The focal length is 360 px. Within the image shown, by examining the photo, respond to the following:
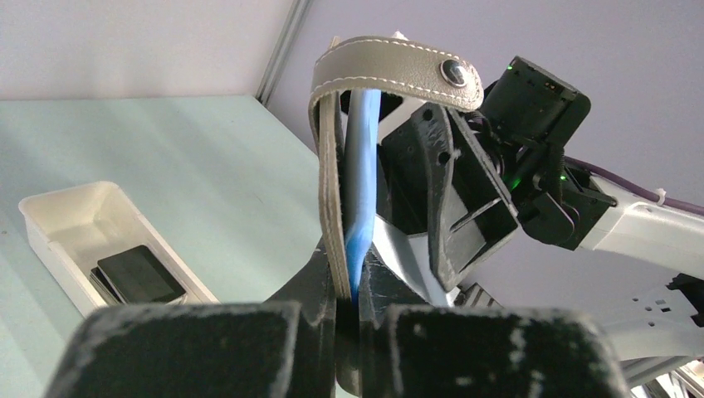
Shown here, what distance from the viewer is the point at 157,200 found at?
1.766 ft

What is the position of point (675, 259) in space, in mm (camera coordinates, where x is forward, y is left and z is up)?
(327, -297, -56)

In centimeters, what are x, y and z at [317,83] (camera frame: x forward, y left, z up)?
(9.3, 1.0, 3.0)

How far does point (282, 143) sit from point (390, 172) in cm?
62.2

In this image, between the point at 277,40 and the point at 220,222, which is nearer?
the point at 220,222

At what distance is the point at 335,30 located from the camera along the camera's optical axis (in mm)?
826

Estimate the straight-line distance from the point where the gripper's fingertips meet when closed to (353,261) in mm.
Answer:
54

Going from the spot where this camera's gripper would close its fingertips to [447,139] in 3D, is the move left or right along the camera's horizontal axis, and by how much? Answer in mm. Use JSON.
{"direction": "right", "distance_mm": 57}

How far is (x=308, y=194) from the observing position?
28.98 inches

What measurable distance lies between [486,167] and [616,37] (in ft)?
1.768

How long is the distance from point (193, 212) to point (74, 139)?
0.688 feet

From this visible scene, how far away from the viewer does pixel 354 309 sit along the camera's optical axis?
9.2 cm

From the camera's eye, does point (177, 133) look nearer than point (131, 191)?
No

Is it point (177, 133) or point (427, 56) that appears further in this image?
point (177, 133)

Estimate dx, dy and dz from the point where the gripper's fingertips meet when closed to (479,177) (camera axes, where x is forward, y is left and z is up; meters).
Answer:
(0.076, -0.080, 0.033)

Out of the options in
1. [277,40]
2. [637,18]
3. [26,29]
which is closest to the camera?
[26,29]

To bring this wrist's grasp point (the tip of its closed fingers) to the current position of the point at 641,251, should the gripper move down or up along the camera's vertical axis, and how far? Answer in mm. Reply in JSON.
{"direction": "down", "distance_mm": 29}

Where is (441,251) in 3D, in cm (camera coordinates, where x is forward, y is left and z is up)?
(18.3, -4.4, -2.7)

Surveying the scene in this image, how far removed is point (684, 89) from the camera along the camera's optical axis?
0.544m

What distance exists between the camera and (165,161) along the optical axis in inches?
23.80

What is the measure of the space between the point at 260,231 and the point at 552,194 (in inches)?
17.54

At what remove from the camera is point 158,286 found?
40.5cm

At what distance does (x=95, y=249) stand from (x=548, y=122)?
51.1cm

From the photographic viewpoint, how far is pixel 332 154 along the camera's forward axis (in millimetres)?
91

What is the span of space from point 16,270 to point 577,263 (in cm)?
85.0

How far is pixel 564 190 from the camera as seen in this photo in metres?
0.294

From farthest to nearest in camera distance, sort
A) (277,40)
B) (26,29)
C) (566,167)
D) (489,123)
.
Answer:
(277,40) → (26,29) → (566,167) → (489,123)
